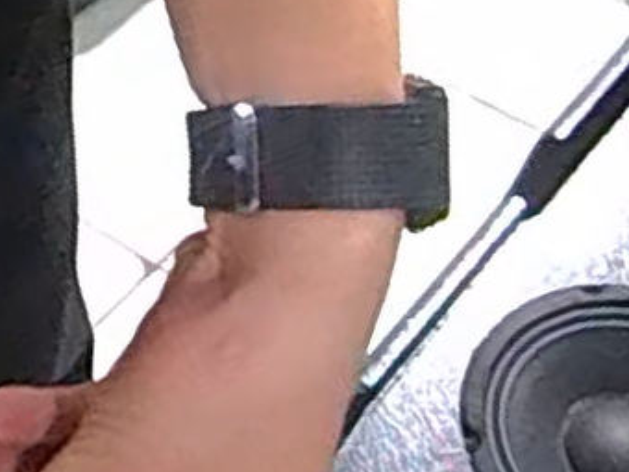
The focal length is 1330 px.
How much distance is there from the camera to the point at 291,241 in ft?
1.023

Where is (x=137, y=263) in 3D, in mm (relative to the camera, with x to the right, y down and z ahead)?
(-175, 28, 1327)

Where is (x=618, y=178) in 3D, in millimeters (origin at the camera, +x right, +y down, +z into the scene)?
(168, -32, 723)

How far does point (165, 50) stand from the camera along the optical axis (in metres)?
1.269

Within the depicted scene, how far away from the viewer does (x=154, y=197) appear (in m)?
1.323

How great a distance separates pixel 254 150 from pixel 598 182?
43.8 cm

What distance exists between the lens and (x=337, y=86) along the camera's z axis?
0.323 meters

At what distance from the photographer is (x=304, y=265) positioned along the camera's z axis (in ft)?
1.026

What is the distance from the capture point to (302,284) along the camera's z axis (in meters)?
0.314

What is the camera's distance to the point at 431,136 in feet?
1.074

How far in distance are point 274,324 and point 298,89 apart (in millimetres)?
58

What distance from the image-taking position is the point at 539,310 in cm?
65.7

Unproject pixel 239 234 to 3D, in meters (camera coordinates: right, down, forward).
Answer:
(-0.018, 0.000, 0.320)

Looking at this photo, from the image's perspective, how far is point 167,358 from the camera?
322 millimetres

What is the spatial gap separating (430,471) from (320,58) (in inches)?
12.23

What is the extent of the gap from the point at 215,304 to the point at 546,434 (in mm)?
342
